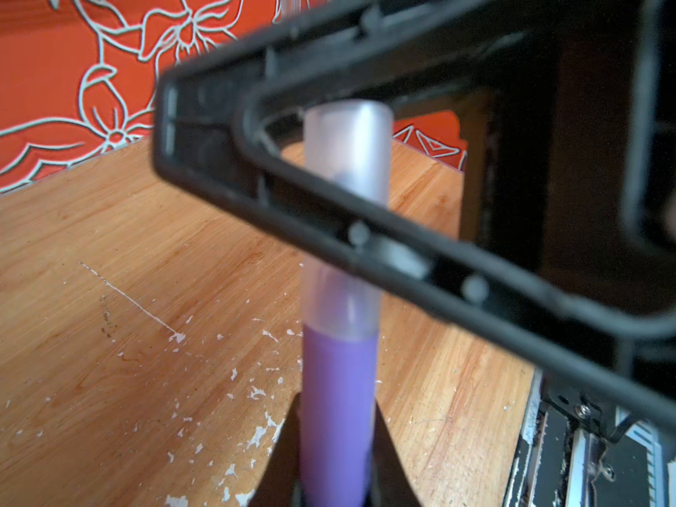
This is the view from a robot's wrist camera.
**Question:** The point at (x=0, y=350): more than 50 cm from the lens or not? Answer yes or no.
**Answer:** No.

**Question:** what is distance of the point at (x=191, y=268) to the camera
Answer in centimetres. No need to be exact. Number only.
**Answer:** 37

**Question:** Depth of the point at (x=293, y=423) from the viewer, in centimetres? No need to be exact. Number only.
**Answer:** 8

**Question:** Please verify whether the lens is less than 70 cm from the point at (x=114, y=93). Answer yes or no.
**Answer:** Yes.

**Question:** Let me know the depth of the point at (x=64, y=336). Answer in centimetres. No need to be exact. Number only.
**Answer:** 30

